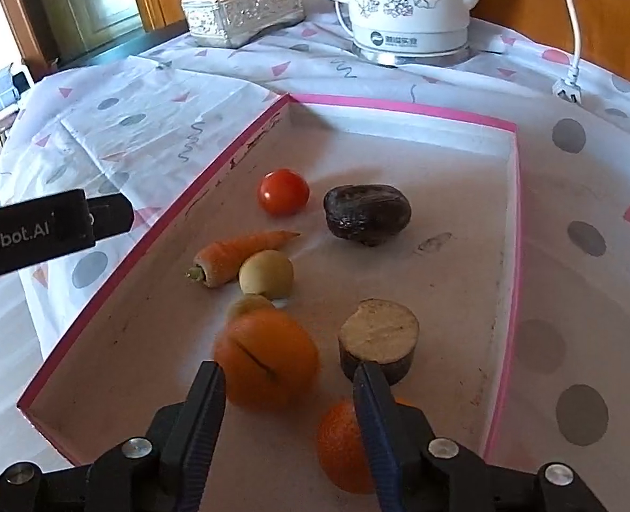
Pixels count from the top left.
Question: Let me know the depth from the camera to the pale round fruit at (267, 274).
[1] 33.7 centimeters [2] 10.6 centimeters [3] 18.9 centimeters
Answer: 3

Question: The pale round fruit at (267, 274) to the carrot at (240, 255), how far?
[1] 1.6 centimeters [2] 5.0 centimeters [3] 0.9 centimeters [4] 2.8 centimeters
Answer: 4

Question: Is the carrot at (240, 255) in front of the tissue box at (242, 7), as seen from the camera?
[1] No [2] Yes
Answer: 2

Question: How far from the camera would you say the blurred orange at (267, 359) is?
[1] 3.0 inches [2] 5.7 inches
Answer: 2

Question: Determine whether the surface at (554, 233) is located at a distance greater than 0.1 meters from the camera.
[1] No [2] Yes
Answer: 2

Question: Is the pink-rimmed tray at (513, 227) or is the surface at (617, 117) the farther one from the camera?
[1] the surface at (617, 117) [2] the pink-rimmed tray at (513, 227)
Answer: 1

